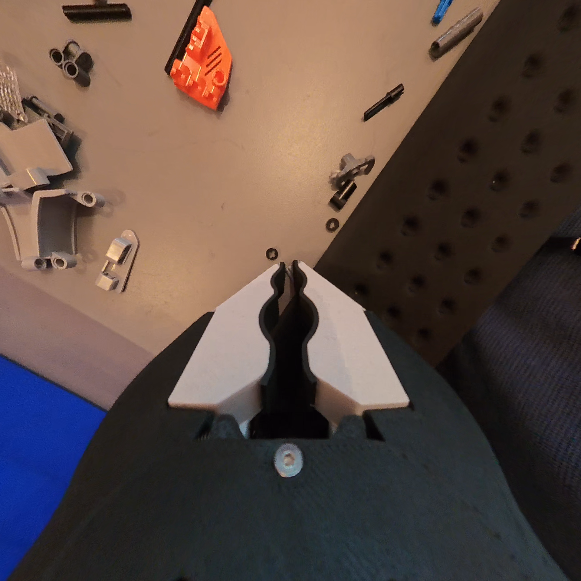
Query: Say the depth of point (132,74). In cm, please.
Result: 12.9 centimeters
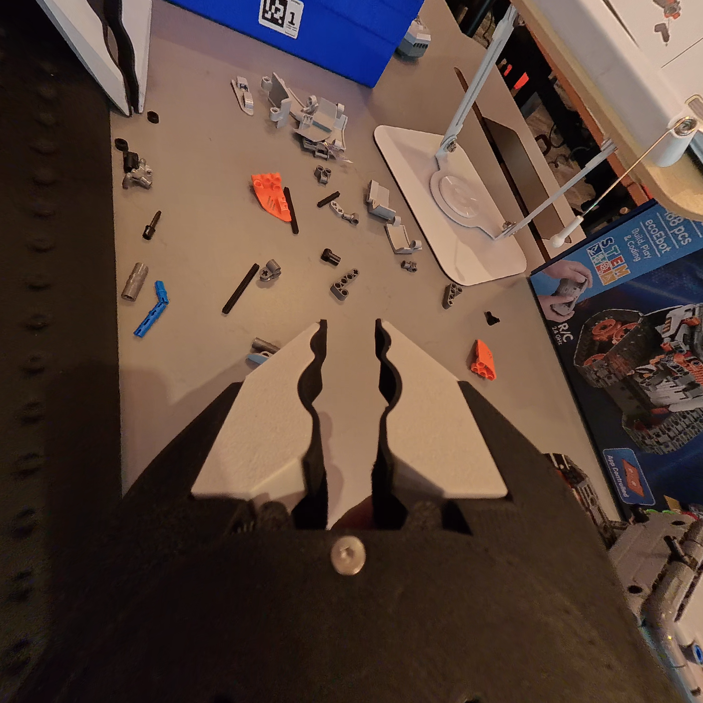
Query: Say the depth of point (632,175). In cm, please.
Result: 124.3 centimeters
